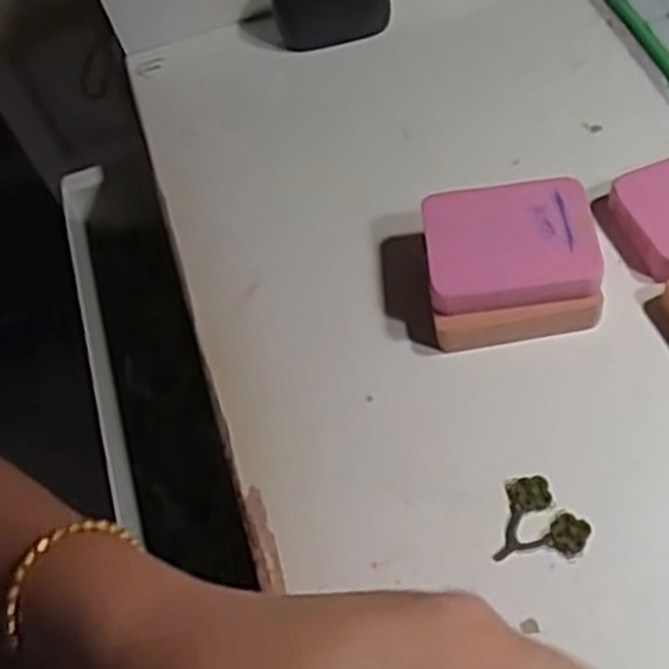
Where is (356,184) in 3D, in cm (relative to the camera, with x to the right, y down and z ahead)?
(1.1, -7.3, 41.3)

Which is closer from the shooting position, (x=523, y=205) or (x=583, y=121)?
(x=523, y=205)

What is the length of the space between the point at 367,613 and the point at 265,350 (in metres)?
0.181

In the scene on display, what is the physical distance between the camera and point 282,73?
46.4 centimetres

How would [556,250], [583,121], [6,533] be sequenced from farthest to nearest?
[583,121]
[556,250]
[6,533]

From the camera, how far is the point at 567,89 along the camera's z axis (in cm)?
42.8

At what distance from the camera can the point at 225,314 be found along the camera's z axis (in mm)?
389

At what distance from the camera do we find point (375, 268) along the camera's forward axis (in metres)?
0.391

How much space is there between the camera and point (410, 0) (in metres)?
0.478

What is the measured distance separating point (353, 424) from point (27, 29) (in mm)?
533

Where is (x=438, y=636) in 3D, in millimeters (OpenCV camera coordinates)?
(24, 68, 200)

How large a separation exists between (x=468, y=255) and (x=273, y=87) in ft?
0.576

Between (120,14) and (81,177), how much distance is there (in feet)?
0.317

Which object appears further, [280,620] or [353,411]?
[353,411]

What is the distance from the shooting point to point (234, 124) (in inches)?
17.82

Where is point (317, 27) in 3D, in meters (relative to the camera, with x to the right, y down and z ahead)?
(-0.009, -0.165, 0.457)

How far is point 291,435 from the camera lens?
0.357 metres

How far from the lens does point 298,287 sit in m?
0.391

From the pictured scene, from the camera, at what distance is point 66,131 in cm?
77.3

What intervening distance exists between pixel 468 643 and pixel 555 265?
17.7cm

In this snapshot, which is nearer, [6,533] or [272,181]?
[6,533]

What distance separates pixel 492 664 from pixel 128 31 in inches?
15.61

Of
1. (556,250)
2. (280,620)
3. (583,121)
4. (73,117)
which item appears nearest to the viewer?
(280,620)
